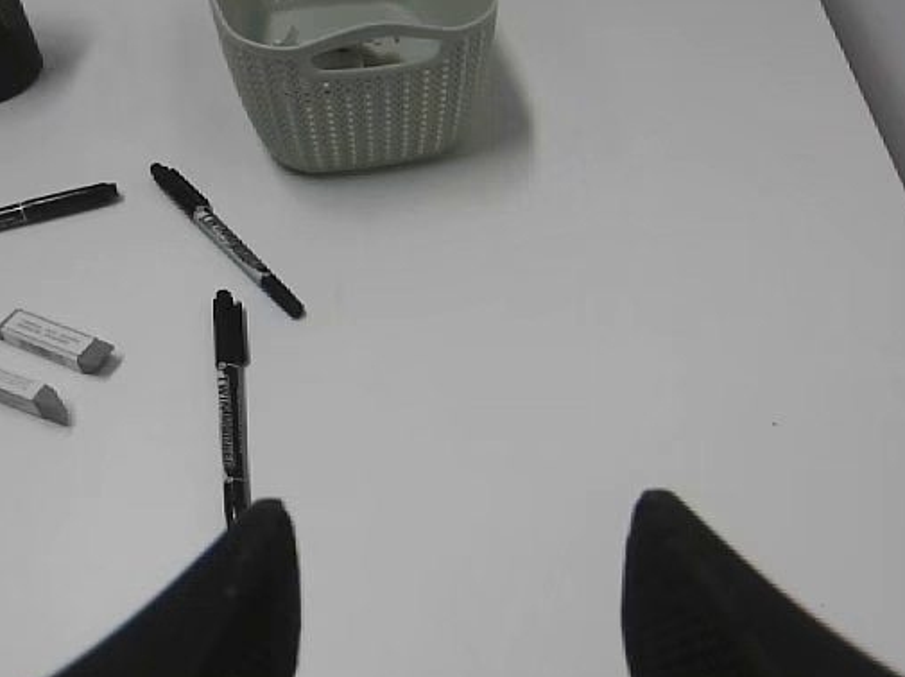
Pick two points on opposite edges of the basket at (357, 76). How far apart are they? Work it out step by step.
True span ≈ 13.3 cm
Opposite edges: (233, 77), (482, 77)
Span in the image = 482 − 233 = 249 px
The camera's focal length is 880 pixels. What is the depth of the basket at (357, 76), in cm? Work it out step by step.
Depth = focal length × true span / span in the image = 880 × 13.3 / 249 = 47.0 cm
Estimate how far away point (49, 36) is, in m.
0.587
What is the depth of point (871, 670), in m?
0.078
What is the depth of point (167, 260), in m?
0.471
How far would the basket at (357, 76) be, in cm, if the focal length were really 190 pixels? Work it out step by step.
Depth = focal length × true span / span in the image = 190 × 13.3 / 249 = 10.1 cm
